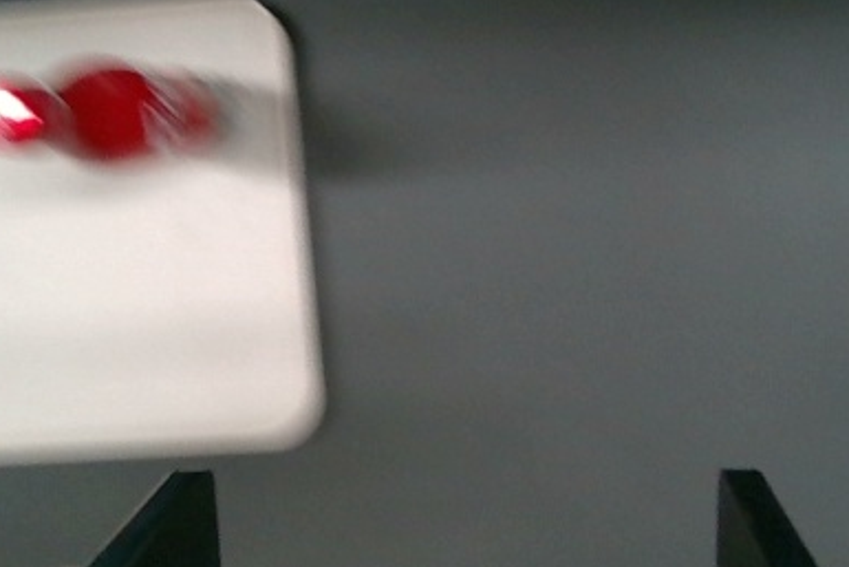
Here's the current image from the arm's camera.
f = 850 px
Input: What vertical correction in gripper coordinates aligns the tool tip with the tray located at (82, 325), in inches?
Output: Down by 2.8 inches.
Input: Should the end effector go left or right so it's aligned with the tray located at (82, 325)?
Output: Left.
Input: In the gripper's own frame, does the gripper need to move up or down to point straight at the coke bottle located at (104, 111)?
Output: Up.
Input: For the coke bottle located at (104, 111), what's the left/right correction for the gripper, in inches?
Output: Left by 6.0 inches.
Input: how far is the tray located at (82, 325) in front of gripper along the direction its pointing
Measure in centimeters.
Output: 34.6 centimeters.
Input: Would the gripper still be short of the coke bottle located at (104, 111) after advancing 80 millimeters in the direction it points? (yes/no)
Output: Yes.
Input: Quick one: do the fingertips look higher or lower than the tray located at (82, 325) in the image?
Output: Lower.
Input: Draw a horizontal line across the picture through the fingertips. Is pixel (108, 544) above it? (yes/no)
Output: No.
